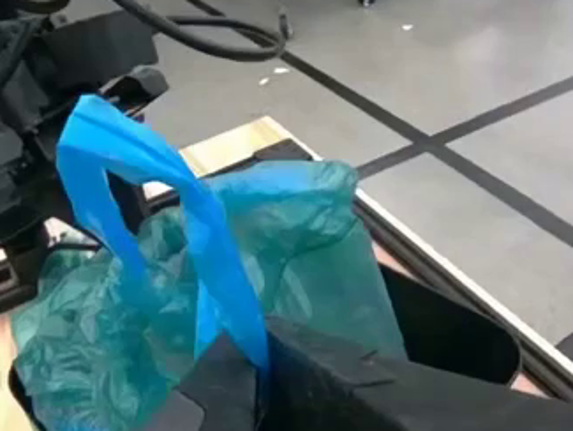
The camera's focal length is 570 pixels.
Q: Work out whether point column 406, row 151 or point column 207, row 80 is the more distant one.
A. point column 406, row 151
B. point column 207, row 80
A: B
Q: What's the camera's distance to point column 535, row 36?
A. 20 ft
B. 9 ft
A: B
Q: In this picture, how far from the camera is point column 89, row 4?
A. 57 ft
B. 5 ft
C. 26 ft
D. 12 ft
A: D
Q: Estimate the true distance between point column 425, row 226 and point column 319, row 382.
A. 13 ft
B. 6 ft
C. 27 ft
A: B
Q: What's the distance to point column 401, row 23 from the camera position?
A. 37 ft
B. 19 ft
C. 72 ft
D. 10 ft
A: D
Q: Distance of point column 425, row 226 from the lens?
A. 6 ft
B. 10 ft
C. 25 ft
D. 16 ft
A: A
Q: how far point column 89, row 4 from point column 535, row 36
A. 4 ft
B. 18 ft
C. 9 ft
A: C
